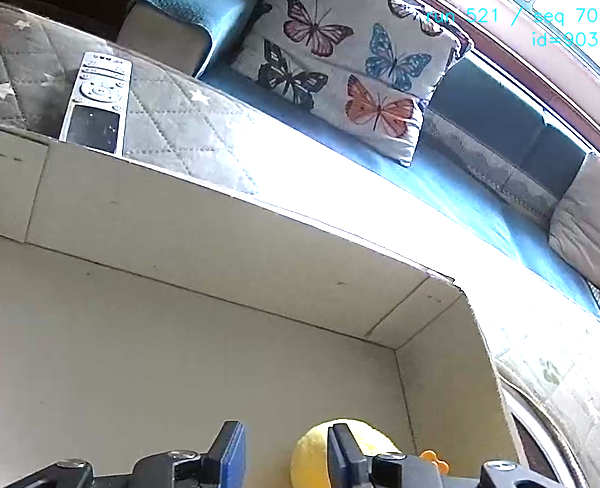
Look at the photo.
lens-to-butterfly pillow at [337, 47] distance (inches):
56.0
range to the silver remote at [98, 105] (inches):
13.6
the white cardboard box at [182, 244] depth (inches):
9.8
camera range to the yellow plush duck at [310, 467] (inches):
7.5
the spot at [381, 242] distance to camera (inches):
17.0
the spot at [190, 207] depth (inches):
9.2
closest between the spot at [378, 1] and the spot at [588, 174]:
spot at [378, 1]
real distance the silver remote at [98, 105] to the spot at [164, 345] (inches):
8.1
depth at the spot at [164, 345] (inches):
9.4
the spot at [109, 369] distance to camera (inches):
8.4
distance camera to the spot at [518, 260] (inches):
59.6
